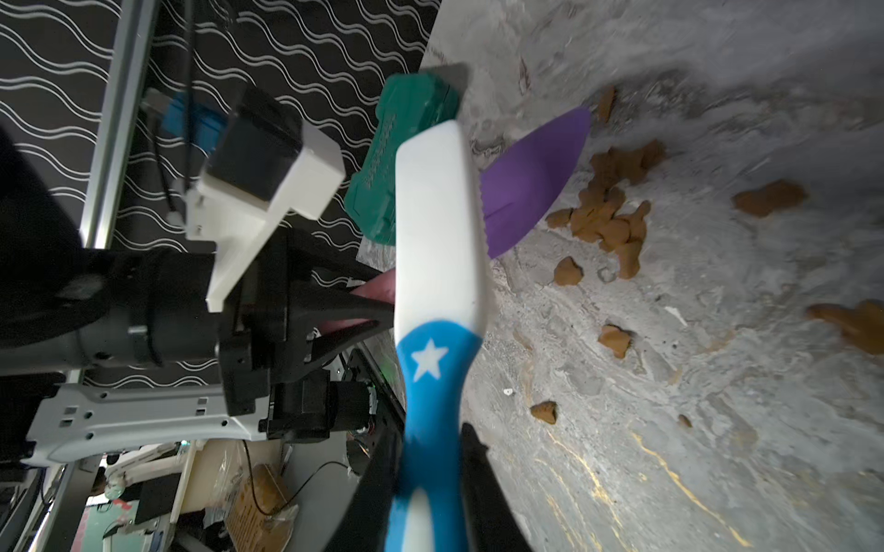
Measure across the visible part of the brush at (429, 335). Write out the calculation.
True size ~ 2.9 cm
Endpoints: (394, 335), (482, 337)
Size in the image = sqrt((482 - 394)**2 + (337 - 335)**2) = 88 px
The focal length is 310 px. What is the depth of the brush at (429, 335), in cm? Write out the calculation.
Distance = focal length * true size / size in the image = 310 * 2.9 / 88 = 10.2 cm
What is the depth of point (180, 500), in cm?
60.2
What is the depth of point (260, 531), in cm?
54.9
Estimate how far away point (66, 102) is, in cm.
41.0
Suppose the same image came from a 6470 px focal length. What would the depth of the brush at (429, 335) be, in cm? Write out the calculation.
Distance = focal length * true size / size in the image = 6470 * 2.9 / 88 = 213.2 cm
